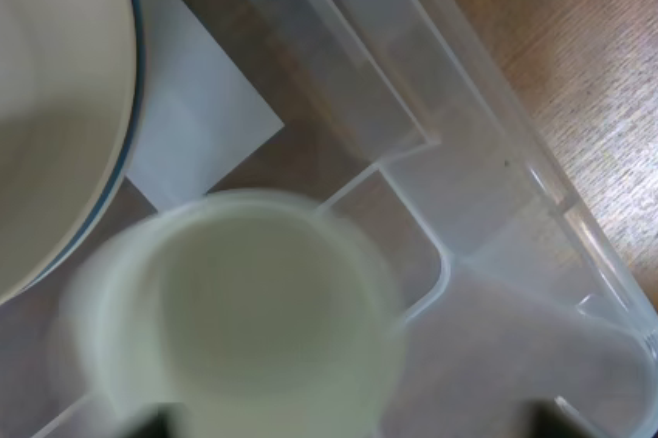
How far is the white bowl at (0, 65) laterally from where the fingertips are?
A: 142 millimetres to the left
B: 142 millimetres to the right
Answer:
A
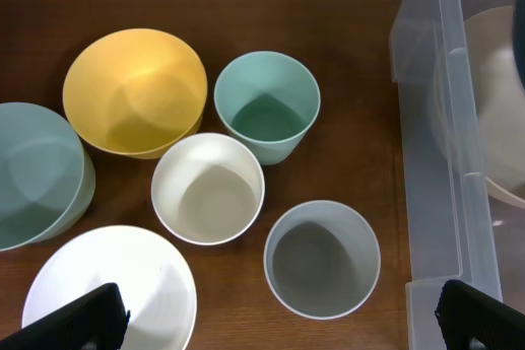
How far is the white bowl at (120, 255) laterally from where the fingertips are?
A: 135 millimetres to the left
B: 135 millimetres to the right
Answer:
A
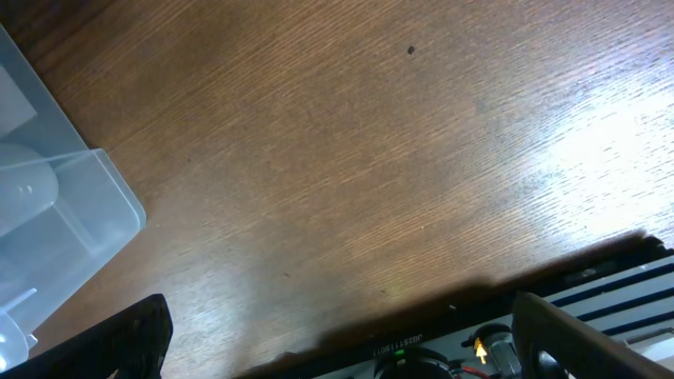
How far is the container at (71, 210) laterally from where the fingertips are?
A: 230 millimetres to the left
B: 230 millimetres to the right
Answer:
A
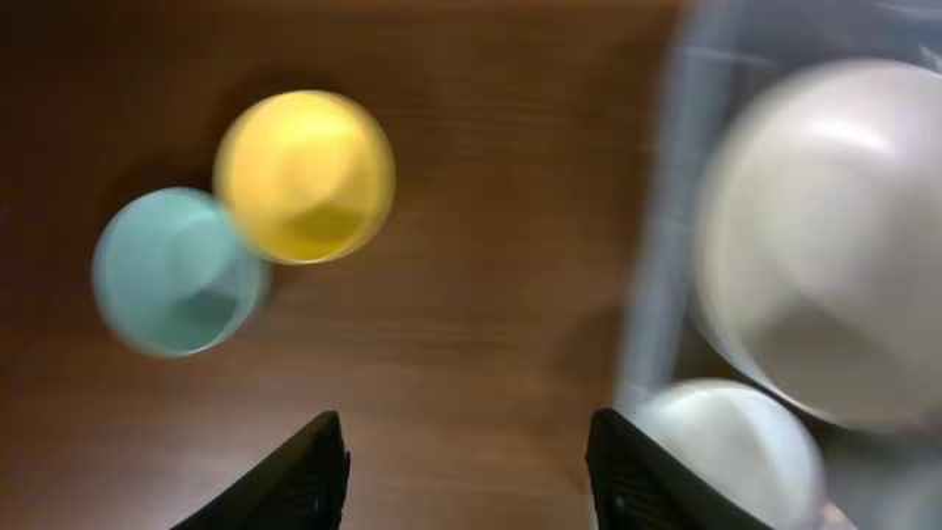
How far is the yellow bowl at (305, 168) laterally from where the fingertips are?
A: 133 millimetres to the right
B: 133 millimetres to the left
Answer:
B
